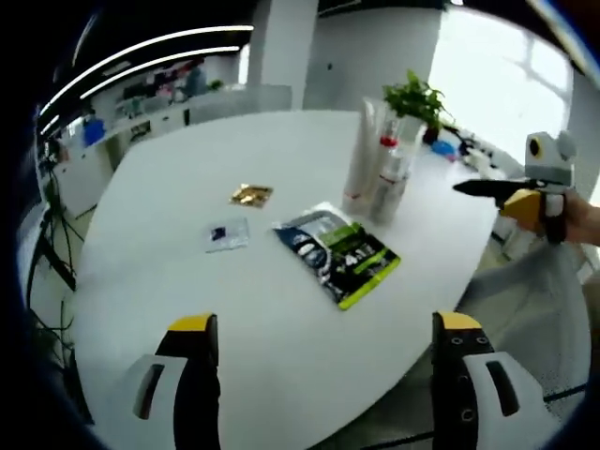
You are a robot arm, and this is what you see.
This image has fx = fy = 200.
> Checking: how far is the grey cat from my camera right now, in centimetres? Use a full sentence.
This image doesn't seem to have a grey cat in it.
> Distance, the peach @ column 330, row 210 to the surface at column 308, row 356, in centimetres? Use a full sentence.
This photo doesn't show any peach.
> Can you tell me which is farther away, the surface at column 285, row 319 or the surface at column 304, row 390? Use a full sentence.
Seen from the camera, of the surface at column 285, row 319 and the surface at column 304, row 390 the further one is the surface at column 285, row 319.
> is there a potted plant here
yes
> Tell me the distance between the camera and the gold packet. Use centimetres. Use a full sentence.
The distance from the camera to the gold packet is 33.8 cm.
> Do you see a tube anywhere?
yes
> As seen in the photo, which lies farther from the camera: the surface at column 343, row 290 or the surface at column 472, row 323? Use a full sentence.
Of the surface at column 343, row 290 and the surface at column 472, row 323, the one sitting further away is the surface at column 343, row 290.
